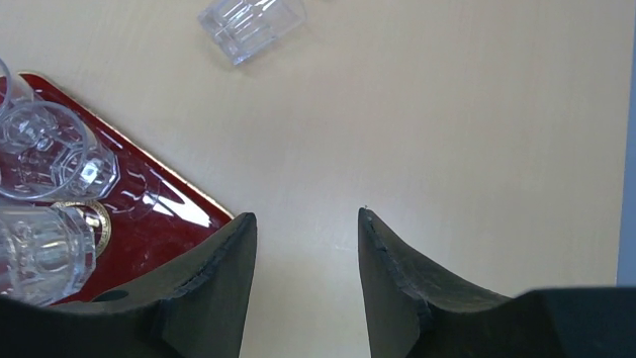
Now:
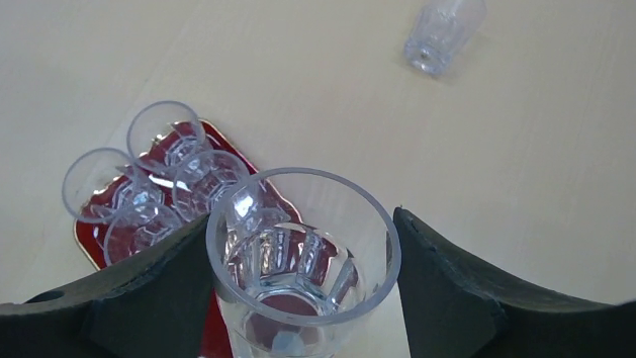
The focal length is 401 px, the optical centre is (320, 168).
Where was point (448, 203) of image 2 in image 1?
[339, 134]
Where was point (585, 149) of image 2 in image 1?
[476, 58]
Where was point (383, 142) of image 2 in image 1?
[260, 74]
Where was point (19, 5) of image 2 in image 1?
out of view
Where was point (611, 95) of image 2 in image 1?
[496, 0]
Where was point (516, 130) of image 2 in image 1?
[404, 46]
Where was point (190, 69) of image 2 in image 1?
[7, 10]
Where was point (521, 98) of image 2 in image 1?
[406, 11]
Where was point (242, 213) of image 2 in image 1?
moved
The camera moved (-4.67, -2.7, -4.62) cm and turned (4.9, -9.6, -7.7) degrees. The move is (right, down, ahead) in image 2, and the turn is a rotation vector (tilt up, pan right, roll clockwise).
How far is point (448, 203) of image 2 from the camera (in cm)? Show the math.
Same point in image 1: (339, 134)
Lens distortion: small
Corrected for the turn = (339, 134) rotated by (-4.9, 9.6, 7.7) degrees = (409, 175)
Parallax in x = 409 - 448 = -39 px
Pixels from centre = 409 - 320 = 89 px
Depth = (focal length * move right - pixels from centre * move ahead) / parallax = (401 * (-4.67) - 89 * (-4.62)) / (-39) = (-1872.67 - (-411.18)) / (-39) = -1461.49 / (-39) = 37.5 cm
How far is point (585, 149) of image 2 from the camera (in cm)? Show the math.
Same point in image 1: (476, 58)
Lens distortion: small
Corrected for the turn = (476, 58) rotated by (-4.9, 9.6, 7.7) degrees = (568, 114)
Parallax in y = 114 - 149 = -35 px
Pixels from centre = 114 - 168 = -54 px
Depth = (focal length * move down - pixels from centre * move ahead) / parallax = (401 * (-2.7) - (-54) * (-4.62)) / (-35) = (-1082.7 - 249.48) / (-35) = -1332.18 / (-35) = 38.1 cm
